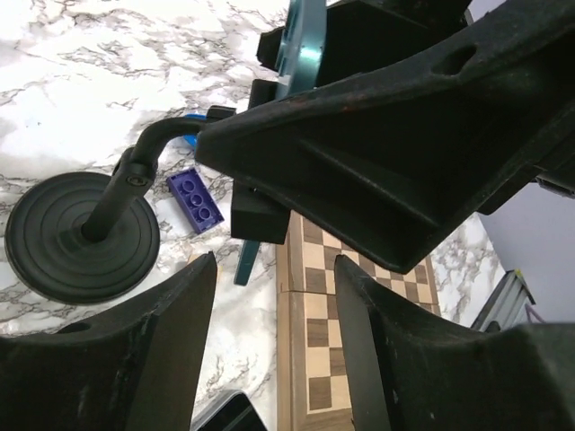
camera-to-point at (x=364, y=338) distance (centimeters) = 9.2
line length the point at (x=558, y=141) to the point at (x=13, y=301) (centimeters) = 32.3
camera-to-point at (x=558, y=141) distance (centimeters) = 7.1
